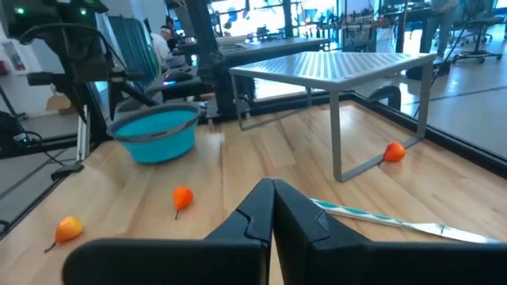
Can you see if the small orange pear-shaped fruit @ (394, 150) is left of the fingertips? Nope
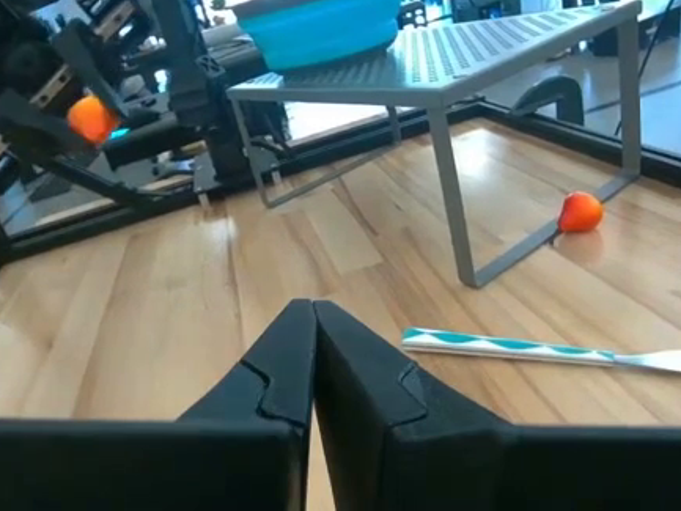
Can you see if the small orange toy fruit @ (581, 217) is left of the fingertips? Nope
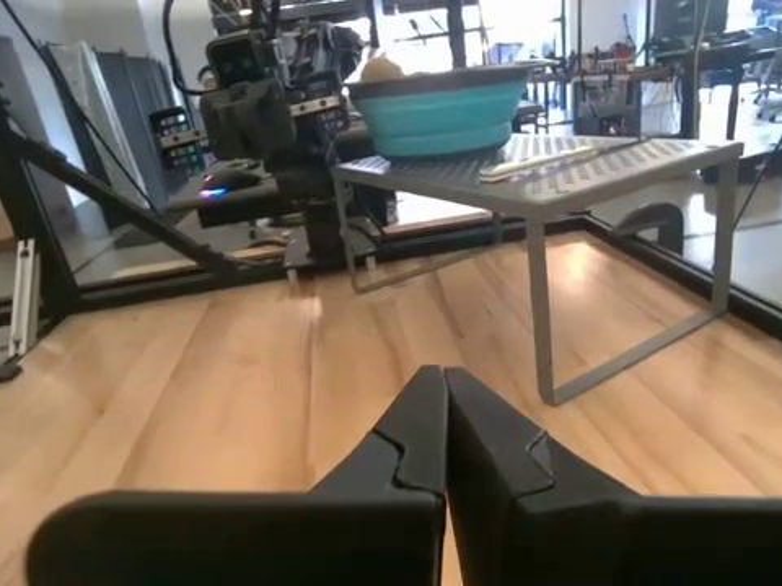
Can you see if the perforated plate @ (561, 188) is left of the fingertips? Nope
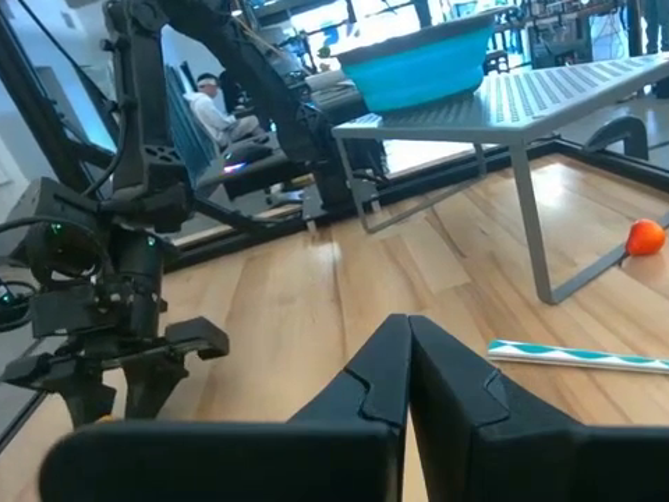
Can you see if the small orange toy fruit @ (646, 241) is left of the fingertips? Nope
